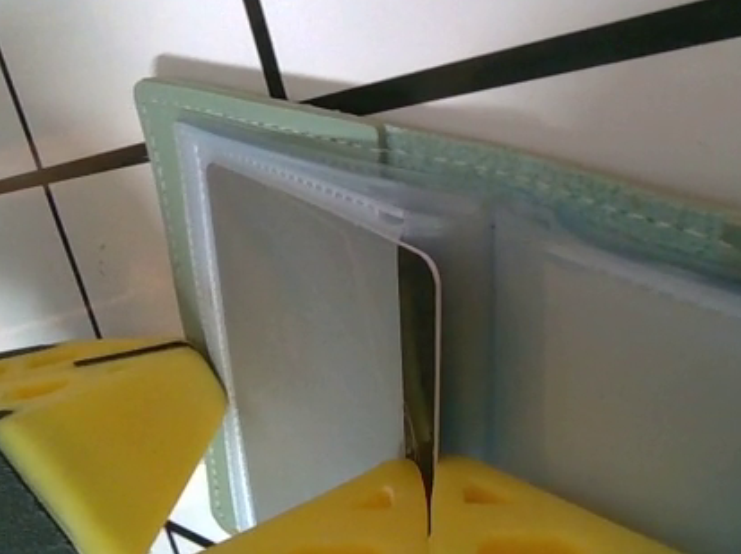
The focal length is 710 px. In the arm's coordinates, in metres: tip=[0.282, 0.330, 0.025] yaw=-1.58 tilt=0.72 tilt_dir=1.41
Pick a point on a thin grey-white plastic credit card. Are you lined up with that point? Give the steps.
Thin grey-white plastic credit card: pixel (311, 341)
Spot straight below the gripper: (476, 461)
Error right in the picture ≈ -0.032 m
Error up in the picture ≈ 0.009 m
Picture right, in the arm's axes = (cos(yaw), sin(yaw)) = (cos(-1.58), sin(-1.58)) = (-0.009, -1.000)
Picture up, in the arm's axes = (-sin(yaw), cos(yaw)) = (1.000, -0.009)
Move = error right × picture right + error up × picture up = -0.032 × (-0.009, -1.000) + 0.009 × (1.000, -0.009) = (0.009, 0.032) m
Target = tip + move = (0.282, 0.330) + (0.009, 0.032) = (0.291, 0.362) m
Distance to move = √(0.009² + 0.032²) = 0.033 m
Lined up (within 0.02 m)? 0.033 ≥ 0.02, so no
